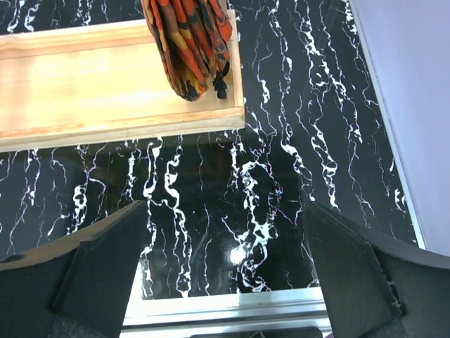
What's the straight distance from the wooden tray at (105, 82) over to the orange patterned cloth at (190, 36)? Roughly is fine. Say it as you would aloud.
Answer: thirty-two centimetres
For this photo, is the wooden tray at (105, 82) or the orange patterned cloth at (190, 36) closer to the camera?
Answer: the orange patterned cloth
